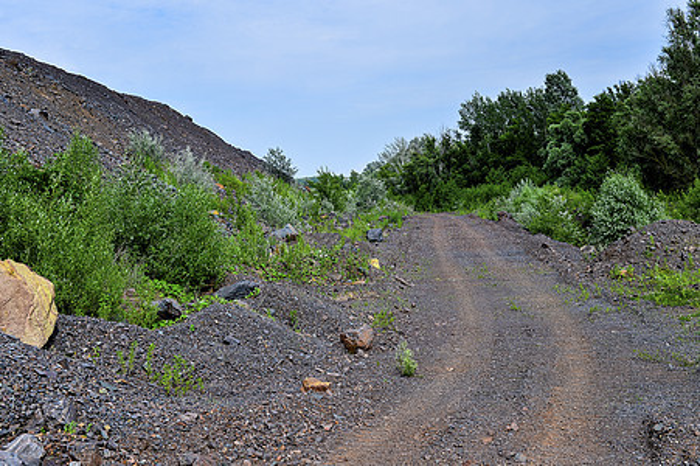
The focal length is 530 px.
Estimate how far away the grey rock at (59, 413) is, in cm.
395.6
